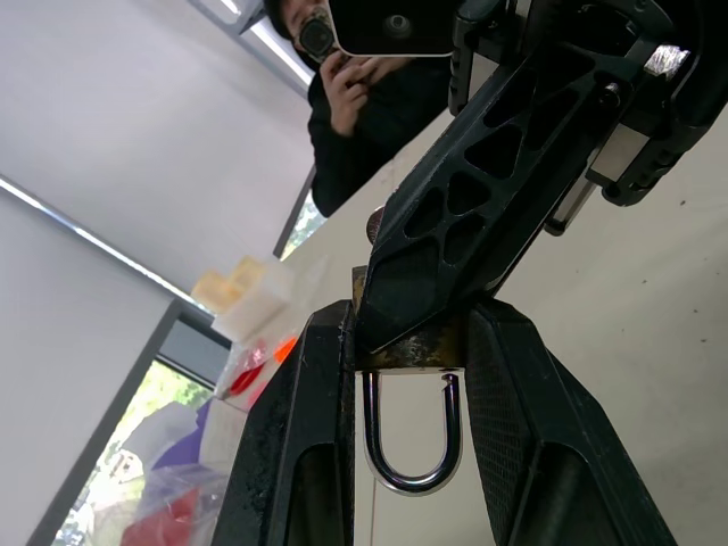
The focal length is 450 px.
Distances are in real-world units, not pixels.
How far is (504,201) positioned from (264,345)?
1.840ft

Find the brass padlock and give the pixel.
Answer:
[416, 349]

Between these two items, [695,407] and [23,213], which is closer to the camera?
[695,407]

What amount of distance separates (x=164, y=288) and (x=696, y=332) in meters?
0.96

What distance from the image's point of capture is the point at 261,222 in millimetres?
1238

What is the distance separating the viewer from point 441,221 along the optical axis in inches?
3.46

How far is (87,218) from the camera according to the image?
92.5 centimetres

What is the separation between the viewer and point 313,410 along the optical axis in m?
0.06

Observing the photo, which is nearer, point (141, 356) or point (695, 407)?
point (695, 407)

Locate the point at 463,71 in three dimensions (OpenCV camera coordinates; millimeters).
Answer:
(26, -53, 116)

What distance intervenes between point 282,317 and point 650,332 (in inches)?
19.23

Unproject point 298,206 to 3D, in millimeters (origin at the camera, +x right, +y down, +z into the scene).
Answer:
(-197, -209, 1365)

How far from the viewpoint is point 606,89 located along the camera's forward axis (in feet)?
0.29

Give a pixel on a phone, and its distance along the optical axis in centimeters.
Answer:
(393, 32), 13.5 centimeters

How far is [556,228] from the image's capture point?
0.13 metres

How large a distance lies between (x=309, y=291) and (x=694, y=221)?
18.08 inches

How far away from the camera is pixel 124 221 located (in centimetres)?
97.4

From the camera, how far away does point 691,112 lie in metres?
0.09

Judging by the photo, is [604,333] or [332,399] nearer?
[332,399]
